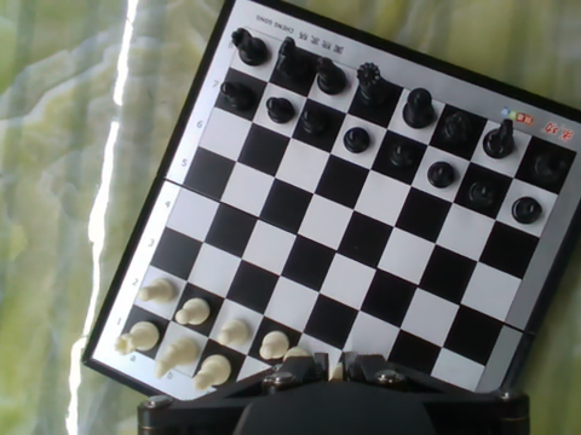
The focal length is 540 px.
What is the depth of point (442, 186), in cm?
26.9
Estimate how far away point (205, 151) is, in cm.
28.6
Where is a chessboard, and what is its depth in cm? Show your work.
Location: (378, 183)
Edges: (160, 170), (540, 323)
Span in pixels = √((540 - 160)² + (323 - 170)²) = 410 px
True span ≈ 20.9 cm
Depth = focal length × true span / span in pixels = 540 × 20.9 / 410 = 27.5 cm
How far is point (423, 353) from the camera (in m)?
0.271
